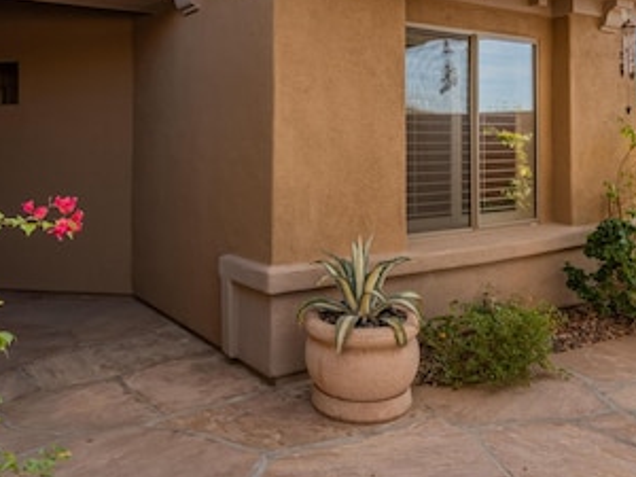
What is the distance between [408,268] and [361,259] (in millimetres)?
729

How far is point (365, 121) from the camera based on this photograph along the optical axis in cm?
428

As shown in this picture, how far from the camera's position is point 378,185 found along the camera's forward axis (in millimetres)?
4390

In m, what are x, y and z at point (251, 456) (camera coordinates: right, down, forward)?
(-0.31, 1.01, 3.20)

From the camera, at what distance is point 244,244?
4294 mm

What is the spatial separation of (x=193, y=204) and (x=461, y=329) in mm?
2141

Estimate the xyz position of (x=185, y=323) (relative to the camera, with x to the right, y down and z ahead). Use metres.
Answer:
(-1.04, 0.65, 5.27)

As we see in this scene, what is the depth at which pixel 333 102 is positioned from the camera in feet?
13.6

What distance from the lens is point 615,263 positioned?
5142 millimetres

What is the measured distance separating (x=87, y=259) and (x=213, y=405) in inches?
126

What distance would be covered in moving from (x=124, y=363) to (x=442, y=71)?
313cm

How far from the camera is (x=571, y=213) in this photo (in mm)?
5579

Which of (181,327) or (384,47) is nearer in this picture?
(384,47)

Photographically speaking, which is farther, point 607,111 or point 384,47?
point 607,111

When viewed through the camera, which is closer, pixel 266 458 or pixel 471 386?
pixel 266 458

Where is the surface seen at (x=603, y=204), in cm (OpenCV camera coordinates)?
(249, -31, 575)

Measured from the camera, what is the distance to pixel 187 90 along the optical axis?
498cm

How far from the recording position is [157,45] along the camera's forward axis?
5518 mm

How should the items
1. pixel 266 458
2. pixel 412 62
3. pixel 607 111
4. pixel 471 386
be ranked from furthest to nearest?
pixel 607 111, pixel 412 62, pixel 471 386, pixel 266 458

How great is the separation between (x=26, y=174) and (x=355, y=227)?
3832 millimetres

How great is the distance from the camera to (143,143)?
19.4 ft

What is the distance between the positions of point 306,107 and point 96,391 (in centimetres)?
212

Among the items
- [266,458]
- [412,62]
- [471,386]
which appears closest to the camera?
[266,458]
